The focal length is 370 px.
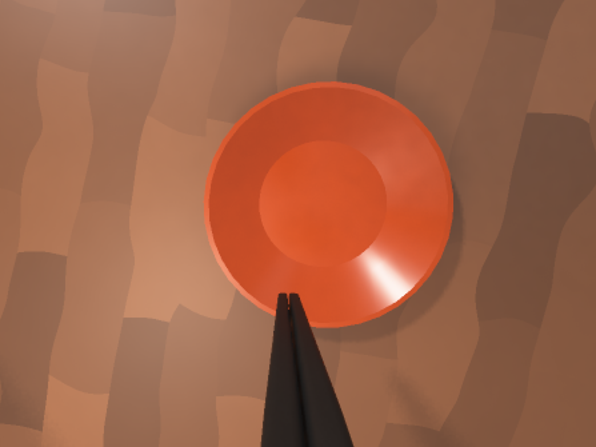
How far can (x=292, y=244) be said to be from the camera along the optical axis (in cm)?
23.5

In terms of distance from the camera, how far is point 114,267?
0.236 meters

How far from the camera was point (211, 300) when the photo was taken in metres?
0.243

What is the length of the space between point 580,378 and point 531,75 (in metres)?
0.194

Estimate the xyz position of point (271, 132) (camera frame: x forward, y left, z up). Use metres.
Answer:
(0.214, 0.017, 0.054)

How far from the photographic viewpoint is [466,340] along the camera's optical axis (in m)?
0.256

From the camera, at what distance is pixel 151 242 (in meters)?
0.234

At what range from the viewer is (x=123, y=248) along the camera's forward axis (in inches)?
9.22

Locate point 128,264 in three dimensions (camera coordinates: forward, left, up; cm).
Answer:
(23.6, 11.3, -2.7)

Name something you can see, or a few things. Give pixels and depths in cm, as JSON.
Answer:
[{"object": "plate", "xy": [328, 203], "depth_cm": 23.2}]

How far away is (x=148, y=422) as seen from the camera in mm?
256

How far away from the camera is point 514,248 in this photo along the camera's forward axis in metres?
0.247
